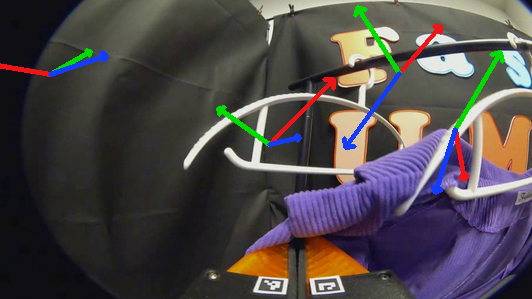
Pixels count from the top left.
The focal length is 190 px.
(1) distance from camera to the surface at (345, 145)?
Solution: 53 centimetres
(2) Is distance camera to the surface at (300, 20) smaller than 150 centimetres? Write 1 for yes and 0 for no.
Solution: 1
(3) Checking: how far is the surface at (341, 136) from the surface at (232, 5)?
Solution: 76 centimetres
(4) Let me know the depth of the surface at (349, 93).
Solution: 54 centimetres
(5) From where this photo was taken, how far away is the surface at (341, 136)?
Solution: 53 centimetres
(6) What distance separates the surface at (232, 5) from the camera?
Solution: 56 centimetres
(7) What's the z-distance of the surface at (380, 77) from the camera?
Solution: 47 centimetres
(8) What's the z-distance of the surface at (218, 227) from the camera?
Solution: 51 centimetres
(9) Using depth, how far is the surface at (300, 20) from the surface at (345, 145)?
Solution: 75 centimetres
